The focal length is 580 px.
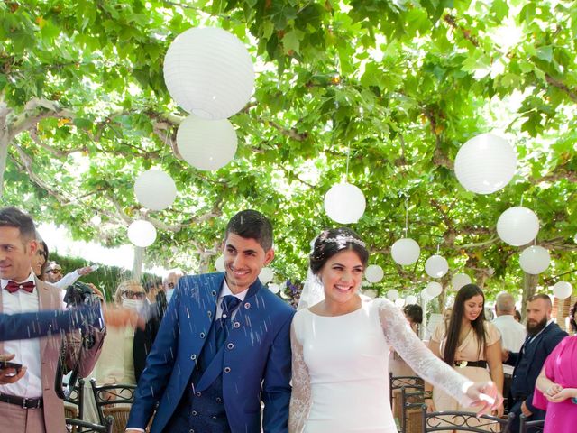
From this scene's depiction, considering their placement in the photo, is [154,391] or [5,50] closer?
[154,391]

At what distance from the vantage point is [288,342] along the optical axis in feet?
8.77

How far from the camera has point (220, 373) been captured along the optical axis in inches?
96.7

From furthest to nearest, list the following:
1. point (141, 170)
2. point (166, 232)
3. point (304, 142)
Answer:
point (166, 232) → point (141, 170) → point (304, 142)

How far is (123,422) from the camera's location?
15.5 feet

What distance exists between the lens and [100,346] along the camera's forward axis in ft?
8.64

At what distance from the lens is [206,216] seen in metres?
13.3

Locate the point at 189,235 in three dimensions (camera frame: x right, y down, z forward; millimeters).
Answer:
(-3084, 606, 18219)

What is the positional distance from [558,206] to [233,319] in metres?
8.05

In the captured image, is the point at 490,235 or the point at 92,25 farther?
the point at 490,235

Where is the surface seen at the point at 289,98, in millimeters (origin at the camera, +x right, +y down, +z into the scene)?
(12, -1084, 5375)

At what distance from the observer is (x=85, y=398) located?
190 inches

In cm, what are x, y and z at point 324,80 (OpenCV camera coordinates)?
(31, -120, 514)

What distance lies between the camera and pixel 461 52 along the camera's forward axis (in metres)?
4.78

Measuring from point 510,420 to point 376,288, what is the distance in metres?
29.3

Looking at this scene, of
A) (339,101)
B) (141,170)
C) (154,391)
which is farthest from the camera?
(141,170)

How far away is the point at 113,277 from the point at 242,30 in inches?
662

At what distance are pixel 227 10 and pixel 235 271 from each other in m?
1.49

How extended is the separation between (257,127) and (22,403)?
15.5 feet

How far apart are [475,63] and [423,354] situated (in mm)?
2619

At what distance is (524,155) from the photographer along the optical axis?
281 inches

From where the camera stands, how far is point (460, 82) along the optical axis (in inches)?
191

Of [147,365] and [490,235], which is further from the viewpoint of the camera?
[490,235]
